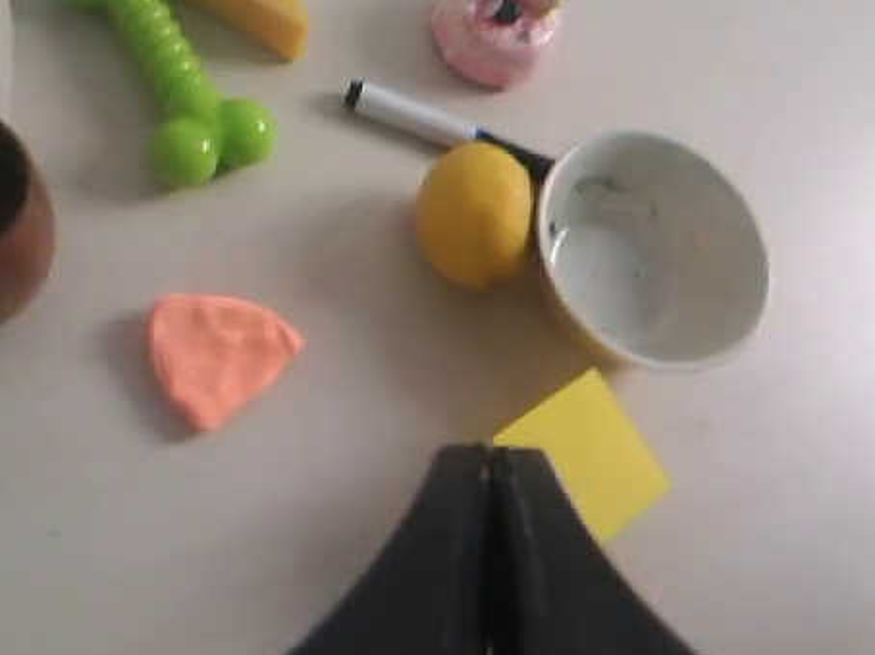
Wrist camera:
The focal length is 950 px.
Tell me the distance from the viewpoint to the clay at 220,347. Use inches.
16.2 in.
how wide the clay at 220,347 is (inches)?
2.3 in.
